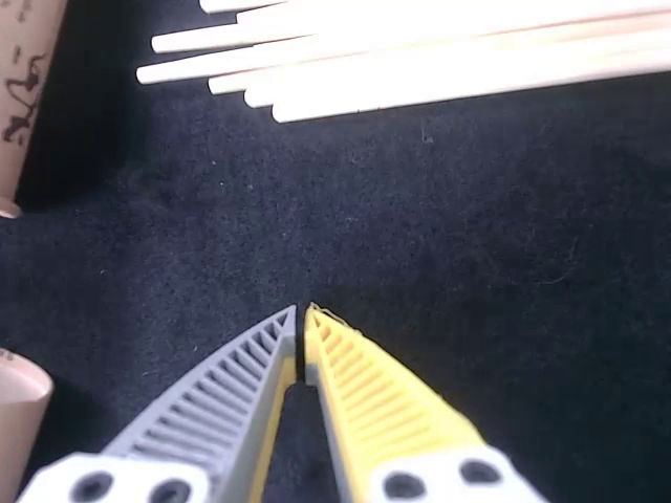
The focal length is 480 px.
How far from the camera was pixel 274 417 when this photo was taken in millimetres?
106

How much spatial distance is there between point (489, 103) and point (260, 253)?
0.079 metres

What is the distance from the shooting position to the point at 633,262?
130 millimetres

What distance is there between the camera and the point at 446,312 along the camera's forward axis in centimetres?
13.5

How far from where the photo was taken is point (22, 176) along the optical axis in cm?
15.4

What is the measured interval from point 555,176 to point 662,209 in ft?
0.096

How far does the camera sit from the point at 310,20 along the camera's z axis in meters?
0.142

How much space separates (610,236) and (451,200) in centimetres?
4.3

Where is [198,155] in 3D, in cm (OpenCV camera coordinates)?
(-3.9, -2.8, 14.8)

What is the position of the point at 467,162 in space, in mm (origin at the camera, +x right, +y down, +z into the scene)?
(41, -24, 137)

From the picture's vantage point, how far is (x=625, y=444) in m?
0.127

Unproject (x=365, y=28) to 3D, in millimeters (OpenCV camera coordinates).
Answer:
(12, -63, 140)

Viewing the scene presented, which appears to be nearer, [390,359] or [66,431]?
[390,359]

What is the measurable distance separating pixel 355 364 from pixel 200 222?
6.8 centimetres

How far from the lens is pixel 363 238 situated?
0.457 ft

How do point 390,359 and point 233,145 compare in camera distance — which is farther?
point 233,145

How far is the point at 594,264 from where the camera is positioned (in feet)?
0.429

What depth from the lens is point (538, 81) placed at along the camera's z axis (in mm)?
134

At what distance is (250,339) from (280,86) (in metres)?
0.076

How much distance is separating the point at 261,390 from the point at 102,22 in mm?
130
